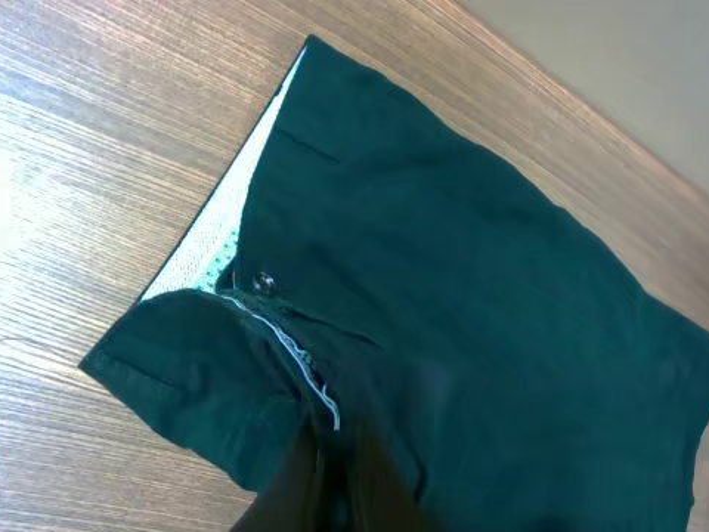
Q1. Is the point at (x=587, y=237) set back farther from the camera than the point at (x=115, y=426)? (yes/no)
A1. yes

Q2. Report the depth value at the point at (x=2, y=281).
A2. around 9.4 inches

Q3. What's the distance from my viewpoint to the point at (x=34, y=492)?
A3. around 9.1 inches

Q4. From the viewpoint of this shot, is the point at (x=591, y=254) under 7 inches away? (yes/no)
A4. no

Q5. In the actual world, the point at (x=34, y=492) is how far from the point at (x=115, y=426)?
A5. around 1.8 inches

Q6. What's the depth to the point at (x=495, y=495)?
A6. around 14.1 inches

